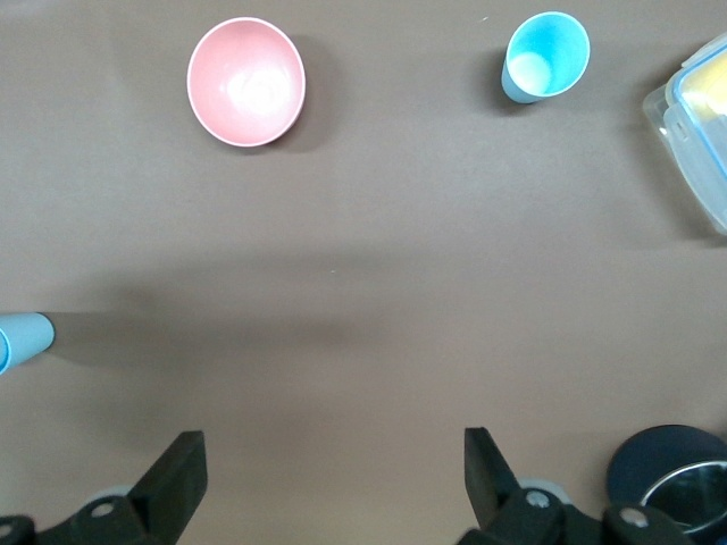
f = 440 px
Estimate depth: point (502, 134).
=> about 50.1 cm
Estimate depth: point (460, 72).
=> about 49.5 cm
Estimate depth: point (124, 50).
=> about 53.4 cm
